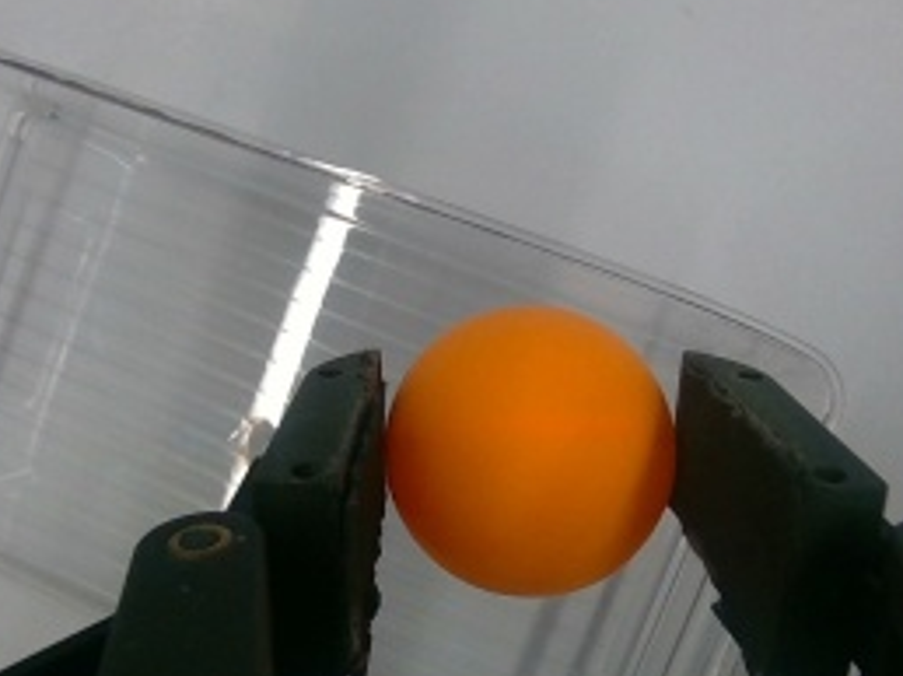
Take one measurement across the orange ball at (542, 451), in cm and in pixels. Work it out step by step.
Real size ≈ 3.5 cm
Opposite edges: (542, 306), (542, 597)
Size in the image = 597 - 306 = 291 px
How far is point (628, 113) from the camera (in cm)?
22.7
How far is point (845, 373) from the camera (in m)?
0.220
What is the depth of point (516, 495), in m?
0.077
